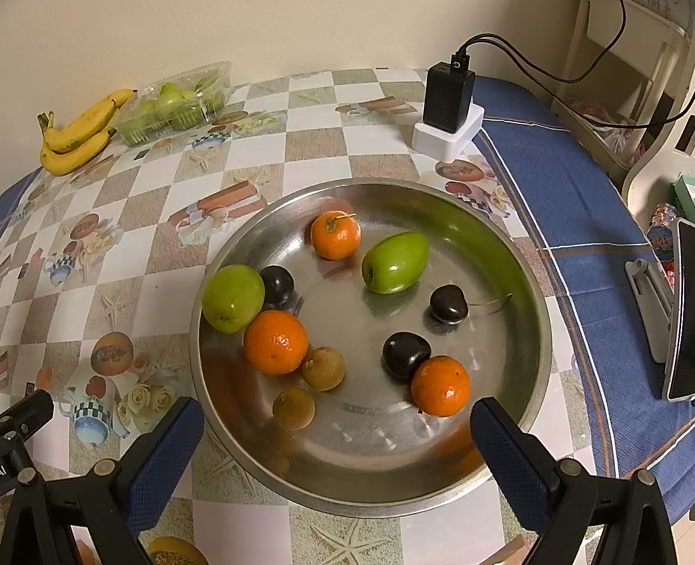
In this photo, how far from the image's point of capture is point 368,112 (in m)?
0.367

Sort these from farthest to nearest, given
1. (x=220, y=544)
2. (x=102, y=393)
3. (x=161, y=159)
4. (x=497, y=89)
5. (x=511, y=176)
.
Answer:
1. (x=497, y=89)
2. (x=161, y=159)
3. (x=511, y=176)
4. (x=102, y=393)
5. (x=220, y=544)

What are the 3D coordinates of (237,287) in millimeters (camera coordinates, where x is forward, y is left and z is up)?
(180, 65, -3)

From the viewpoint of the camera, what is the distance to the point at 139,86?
0.399 m

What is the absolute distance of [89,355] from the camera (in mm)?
210

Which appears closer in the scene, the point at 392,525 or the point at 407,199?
the point at 392,525

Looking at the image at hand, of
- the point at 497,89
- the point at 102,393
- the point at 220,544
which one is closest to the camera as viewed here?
the point at 220,544

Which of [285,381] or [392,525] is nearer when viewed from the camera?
[392,525]

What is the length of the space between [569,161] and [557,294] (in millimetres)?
236

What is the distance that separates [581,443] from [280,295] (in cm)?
25.0

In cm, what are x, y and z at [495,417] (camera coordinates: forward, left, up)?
(8.6, -4.7, -4.1)

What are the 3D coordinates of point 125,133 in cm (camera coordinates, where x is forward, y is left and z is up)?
(35.5, 33.0, 23.6)

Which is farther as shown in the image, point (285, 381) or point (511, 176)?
point (511, 176)

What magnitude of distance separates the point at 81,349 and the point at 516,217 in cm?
43.0

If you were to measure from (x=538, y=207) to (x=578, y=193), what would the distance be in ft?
0.281

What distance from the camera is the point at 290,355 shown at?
0.599ft

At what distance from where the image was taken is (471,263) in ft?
0.772

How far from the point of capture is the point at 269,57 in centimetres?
41.8

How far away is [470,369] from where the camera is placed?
0.199 meters

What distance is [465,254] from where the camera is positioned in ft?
0.782

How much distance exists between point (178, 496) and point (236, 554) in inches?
2.21

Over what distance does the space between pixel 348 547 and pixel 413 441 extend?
0.080 metres

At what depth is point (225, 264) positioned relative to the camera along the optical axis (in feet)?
0.708
